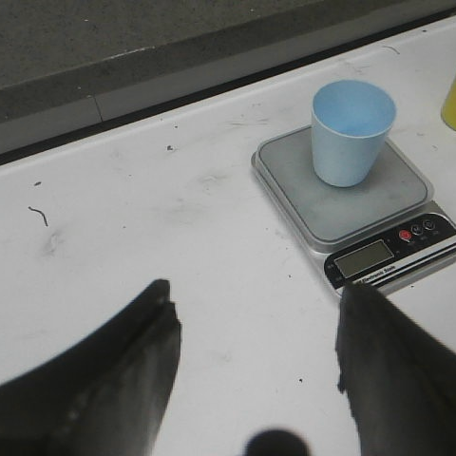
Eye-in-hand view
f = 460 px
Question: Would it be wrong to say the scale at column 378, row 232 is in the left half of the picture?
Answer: yes

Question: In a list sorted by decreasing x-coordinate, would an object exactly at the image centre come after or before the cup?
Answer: after

